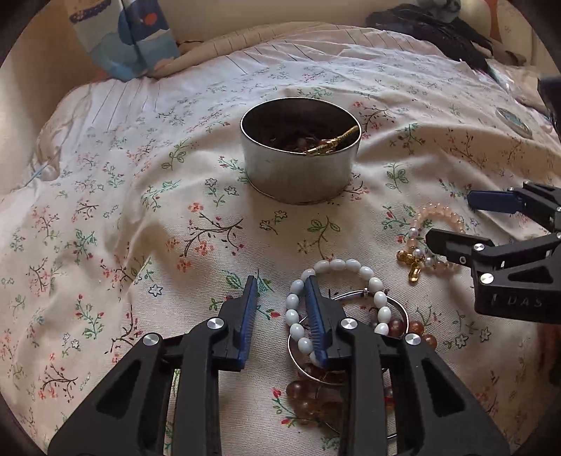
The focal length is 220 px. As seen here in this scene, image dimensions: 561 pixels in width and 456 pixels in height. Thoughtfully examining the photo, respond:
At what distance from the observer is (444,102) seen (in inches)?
8.37

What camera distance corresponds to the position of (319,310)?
8.7 centimetres

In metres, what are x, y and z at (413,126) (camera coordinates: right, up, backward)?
(0.137, 0.103, -0.170)

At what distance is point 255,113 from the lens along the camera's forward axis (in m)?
0.17

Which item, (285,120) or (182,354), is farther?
(285,120)

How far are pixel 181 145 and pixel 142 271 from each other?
0.452ft

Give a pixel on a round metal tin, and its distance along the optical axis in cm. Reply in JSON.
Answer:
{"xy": [301, 175], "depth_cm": 14.5}

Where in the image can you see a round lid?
(513, 121)

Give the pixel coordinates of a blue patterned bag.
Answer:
(129, 35)

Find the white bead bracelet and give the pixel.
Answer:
(364,272)

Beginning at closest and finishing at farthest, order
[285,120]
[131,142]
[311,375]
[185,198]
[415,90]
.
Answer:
[311,375]
[185,198]
[285,120]
[415,90]
[131,142]

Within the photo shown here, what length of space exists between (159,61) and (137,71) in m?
0.09

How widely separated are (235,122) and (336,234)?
16.4 centimetres

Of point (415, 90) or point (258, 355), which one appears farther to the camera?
point (415, 90)

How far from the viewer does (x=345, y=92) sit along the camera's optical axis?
221 millimetres

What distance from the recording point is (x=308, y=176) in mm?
146

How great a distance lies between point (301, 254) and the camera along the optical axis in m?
0.14

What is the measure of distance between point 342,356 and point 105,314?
193 millimetres

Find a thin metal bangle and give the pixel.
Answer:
(400,309)

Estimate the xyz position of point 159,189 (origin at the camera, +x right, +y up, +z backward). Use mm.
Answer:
(-111, 36, -176)

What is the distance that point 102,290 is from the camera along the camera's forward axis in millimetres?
152

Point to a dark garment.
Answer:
(438, 27)

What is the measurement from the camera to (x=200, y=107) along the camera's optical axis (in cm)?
30.4
